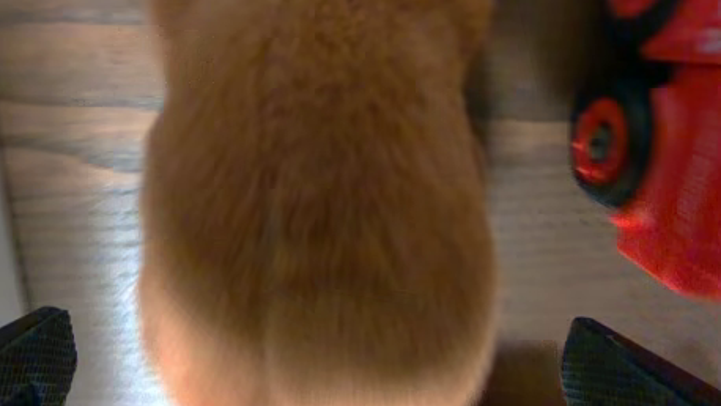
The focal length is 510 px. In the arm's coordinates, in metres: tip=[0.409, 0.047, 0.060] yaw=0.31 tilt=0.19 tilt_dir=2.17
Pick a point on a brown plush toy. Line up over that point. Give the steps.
Brown plush toy: at (320, 274)
Going straight down, the gripper lands at: (309, 355)
Offset right in the picture ~ 0.002 m
Offset up in the picture ~ 0.020 m
Picture right, in the arm's axes = (cos(yaw), sin(yaw)) = (cos(0.31), sin(0.31)) = (0.952, 0.305)
Picture up, in the arm's axes = (-sin(yaw), cos(yaw)) = (-0.305, 0.952)
Move = offset right * picture right + offset up * picture up = 0.002 * (0.952, 0.305) + 0.020 * (-0.305, 0.952) = (-0.004, 0.020) m
New position = tip + move = (0.409, 0.047) + (-0.004, 0.020) = (0.405, 0.067) m
Distance to move = sqrt((-0.004)**2 + 0.020**2) = 0.02040 m
Lined up already (within 0.02 m)? 0.02040 >= 0.02, so no
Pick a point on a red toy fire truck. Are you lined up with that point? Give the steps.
Red toy fire truck: at (695, 139)
Going straight down, the gripper lands at: (309, 355)
Offset right in the picture ~ 0.079 m
Offset up in the picture ~ 0.038 m
Picture right, in the arm's axes = (cos(yaw), sin(yaw)) = (cos(0.31), sin(0.31)) = (0.952, 0.305)
Picture up, in the arm's axes = (-sin(yaw), cos(yaw)) = (-0.305, 0.952)
Move = offset right * picture right + offset up * picture up = 0.079 * (0.952, 0.305) + 0.038 * (-0.305, 0.952) = (0.064, 0.060) m
New position = tip + move = (0.409, 0.047) + (0.064, 0.060) = (0.473, 0.107) m
Distance to move = sqrt(0.064**2 + 0.060**2) = 0.088 m
Lined up (within 0.02 m)? 0.088 >= 0.02, so no
